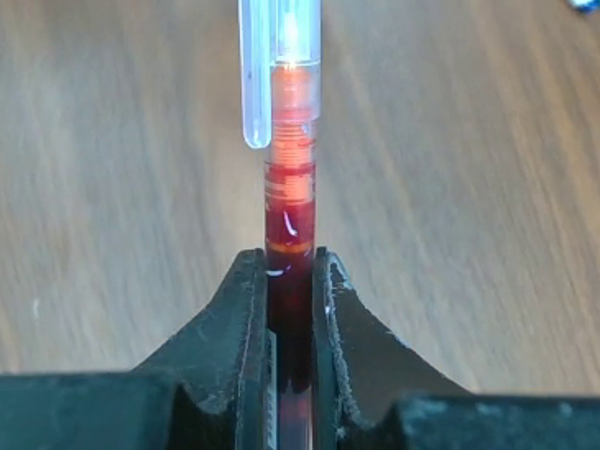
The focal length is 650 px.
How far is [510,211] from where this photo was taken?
305 mm

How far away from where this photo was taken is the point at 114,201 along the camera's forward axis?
11.61 inches

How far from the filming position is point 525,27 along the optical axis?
312 mm

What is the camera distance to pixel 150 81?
0.30 meters

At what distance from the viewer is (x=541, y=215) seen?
30.6 cm

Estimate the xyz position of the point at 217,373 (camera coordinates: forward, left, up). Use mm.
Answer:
(81, 10, -18)

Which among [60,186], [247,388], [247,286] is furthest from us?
[60,186]

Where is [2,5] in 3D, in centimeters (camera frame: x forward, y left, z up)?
(29.8, 14.1, 10.4)

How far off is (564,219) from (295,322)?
22.1 centimetres

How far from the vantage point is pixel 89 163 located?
0.29 m

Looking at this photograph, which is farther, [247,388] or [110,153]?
[110,153]

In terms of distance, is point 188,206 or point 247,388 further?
point 188,206

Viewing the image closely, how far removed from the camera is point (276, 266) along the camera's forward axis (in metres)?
0.12

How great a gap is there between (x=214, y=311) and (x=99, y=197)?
0.21 m

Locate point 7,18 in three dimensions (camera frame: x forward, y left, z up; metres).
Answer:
(0.298, 0.138, 0.097)

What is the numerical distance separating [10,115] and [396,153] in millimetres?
180

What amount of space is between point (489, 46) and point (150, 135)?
0.552 ft

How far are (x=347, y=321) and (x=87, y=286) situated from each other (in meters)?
0.22

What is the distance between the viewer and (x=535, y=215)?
30.6 centimetres

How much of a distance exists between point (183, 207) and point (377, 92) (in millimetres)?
106

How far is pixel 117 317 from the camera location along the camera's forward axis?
291 millimetres

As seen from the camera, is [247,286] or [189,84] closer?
[247,286]

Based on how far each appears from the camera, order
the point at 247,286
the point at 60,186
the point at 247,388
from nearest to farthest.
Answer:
1. the point at 247,388
2. the point at 247,286
3. the point at 60,186
